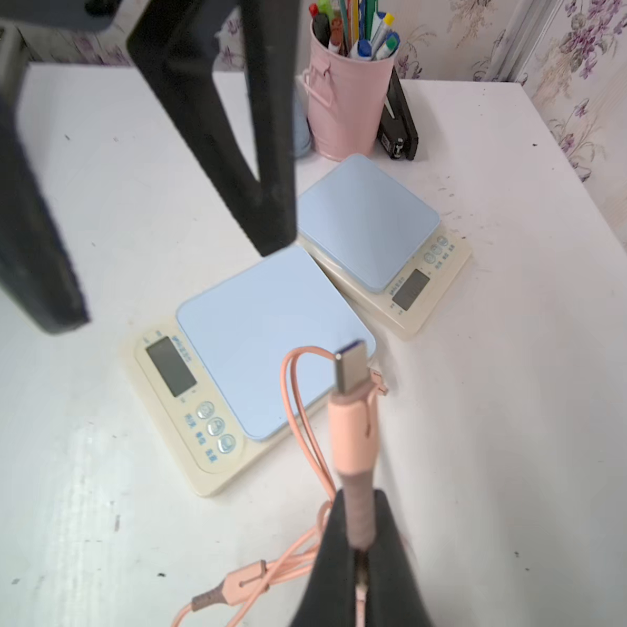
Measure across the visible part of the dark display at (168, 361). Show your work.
Actual size: about 4.6 cm
Edges: (156, 342), (186, 390)
Size in pixels = sqrt((186 - 156)^2 + (390 - 342)^2) = 57 px
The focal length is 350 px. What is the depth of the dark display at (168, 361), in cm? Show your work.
Depth = focal length * actual size / size in pixels = 350 * 4.6 / 57 = 28.2 cm
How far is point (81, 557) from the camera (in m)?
0.24
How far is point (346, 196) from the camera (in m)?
0.38
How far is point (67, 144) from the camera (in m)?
0.39
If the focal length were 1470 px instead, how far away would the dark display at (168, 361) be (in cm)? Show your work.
Depth = focal length * actual size / size in pixels = 1470 * 4.6 / 57 = 118.6 cm
